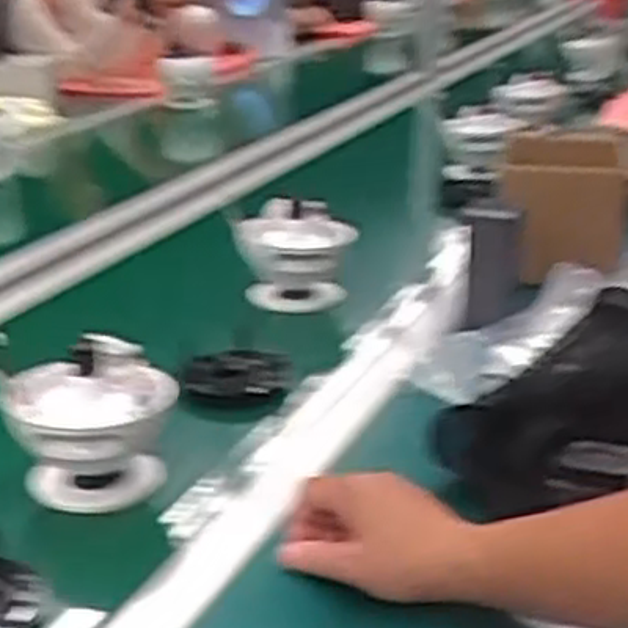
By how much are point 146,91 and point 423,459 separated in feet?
5.779

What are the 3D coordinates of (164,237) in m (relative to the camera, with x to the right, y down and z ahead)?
(-0.211, -0.107, 1.571)

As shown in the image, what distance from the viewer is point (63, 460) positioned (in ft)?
2.631

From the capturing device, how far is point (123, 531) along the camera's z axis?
806 millimetres

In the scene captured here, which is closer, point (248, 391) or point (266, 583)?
point (266, 583)

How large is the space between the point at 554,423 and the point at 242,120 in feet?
7.045

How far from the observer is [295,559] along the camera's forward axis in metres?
0.726

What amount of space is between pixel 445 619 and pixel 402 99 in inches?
73.96

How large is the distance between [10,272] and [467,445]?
701 mm

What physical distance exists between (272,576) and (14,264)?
29.14 inches

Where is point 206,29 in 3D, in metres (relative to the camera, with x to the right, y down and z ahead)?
(-0.258, -0.681, 2.699)

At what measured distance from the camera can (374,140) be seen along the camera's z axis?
2260 millimetres

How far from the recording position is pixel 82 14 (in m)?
2.491

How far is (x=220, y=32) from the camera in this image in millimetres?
2767

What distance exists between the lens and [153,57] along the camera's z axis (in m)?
2.423

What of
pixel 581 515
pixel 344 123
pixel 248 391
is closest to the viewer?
pixel 581 515

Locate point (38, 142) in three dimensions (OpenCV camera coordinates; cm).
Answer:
(-52.0, -32.5, 210.5)

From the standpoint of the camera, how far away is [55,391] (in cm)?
81.4

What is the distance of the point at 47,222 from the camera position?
210.4cm

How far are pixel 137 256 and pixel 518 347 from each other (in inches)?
24.60

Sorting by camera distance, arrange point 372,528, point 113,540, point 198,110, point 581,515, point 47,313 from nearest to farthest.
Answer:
point 581,515 → point 372,528 → point 113,540 → point 47,313 → point 198,110

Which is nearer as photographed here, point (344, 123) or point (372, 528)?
point (372, 528)
